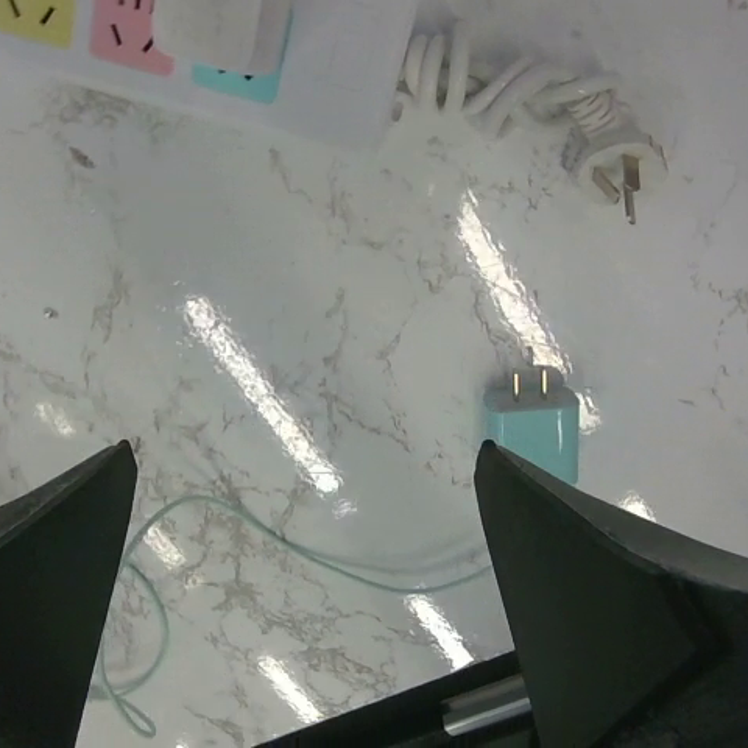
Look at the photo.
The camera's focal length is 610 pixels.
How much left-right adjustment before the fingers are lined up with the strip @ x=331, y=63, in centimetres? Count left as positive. -1.1
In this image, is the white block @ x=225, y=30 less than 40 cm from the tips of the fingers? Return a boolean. True
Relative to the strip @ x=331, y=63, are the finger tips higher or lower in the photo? Lower
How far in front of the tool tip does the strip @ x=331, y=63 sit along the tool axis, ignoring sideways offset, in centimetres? 15.8
